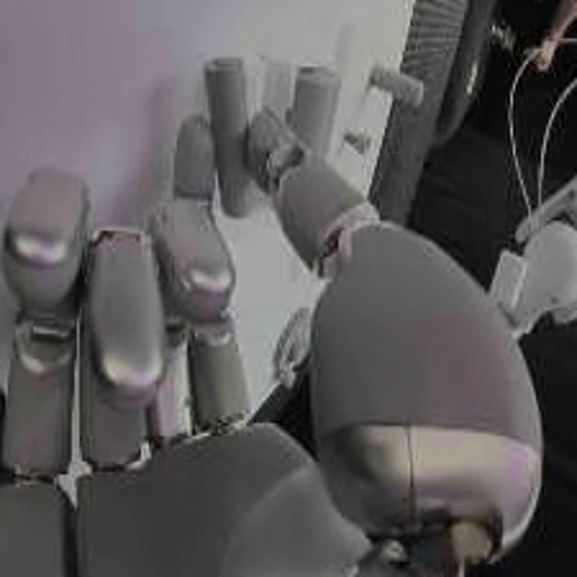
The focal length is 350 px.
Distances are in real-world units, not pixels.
how far is it point column 8, row 88 to point column 391, row 103
No need to be exact. Write numbers in words.
thirty-seven centimetres

Estimate the true distance between point column 285, row 370 and point column 519, row 311. No need to be exact. Write numbers in words.
twenty-seven centimetres

in the picture how much farther away point column 285, row 370 is than point column 180, row 101
No need to be exact. Write numbers in words.
twenty-four centimetres

I need to know if point column 50, row 85 is closer than 3.6 centimetres to the camera. Return a boolean.
false

Find which of point column 188, row 3 and point column 519, row 311 lies farther from the camera.
point column 519, row 311

i need the depth for point column 8, row 88
No need to be exact. Write numbers in words.
seven centimetres

